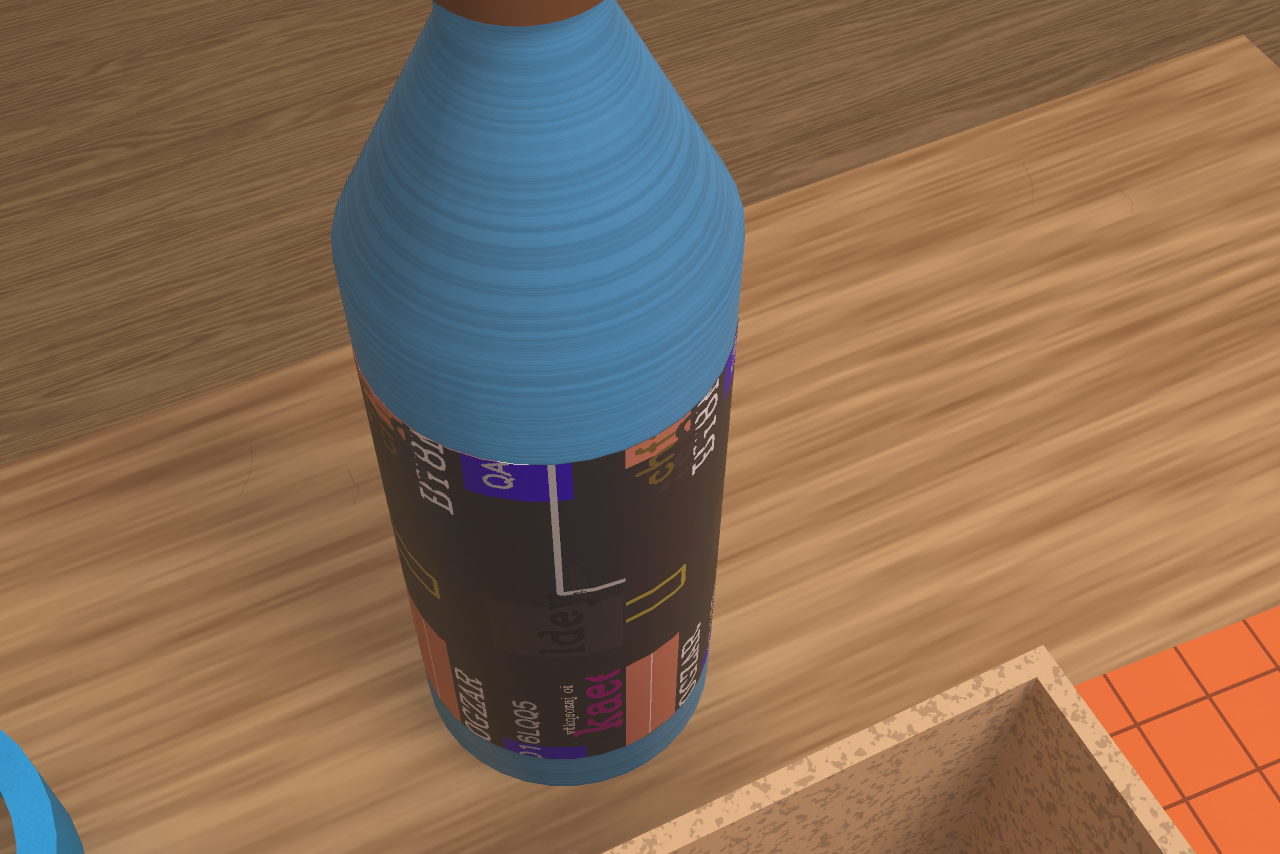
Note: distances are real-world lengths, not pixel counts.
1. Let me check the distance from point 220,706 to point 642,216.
196 millimeters
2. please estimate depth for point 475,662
315 millimeters
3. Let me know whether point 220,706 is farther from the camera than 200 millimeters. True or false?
true
